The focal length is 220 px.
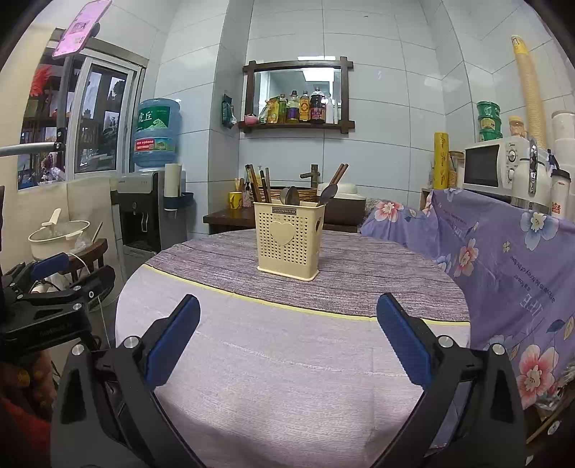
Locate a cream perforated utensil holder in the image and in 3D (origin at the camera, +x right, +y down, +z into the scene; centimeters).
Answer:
(289, 239), at (0.3, 1.4, 44.4)

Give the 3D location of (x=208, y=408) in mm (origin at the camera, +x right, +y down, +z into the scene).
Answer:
(-79, 174, 157)

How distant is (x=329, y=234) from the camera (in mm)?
802

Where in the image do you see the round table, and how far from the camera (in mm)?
(288,360), 238 mm

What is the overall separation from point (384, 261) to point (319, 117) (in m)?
1.012

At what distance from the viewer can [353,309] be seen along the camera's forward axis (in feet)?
1.135

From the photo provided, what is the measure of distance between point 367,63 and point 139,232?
1.807m

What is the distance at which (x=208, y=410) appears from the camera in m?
0.154

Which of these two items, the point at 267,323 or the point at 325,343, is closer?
the point at 325,343

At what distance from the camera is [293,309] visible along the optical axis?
13.76 inches

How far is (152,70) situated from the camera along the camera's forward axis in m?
0.982

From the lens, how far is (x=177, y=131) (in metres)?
1.064

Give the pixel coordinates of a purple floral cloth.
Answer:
[503,259]

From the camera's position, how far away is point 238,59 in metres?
1.188

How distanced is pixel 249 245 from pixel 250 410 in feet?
1.739

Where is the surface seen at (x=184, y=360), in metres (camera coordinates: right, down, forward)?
(-0.128, 0.158, 0.217)

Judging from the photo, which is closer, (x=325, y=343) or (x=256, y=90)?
(x=325, y=343)

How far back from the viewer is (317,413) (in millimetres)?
159

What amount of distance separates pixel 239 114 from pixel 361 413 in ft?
5.424

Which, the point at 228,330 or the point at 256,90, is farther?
the point at 256,90
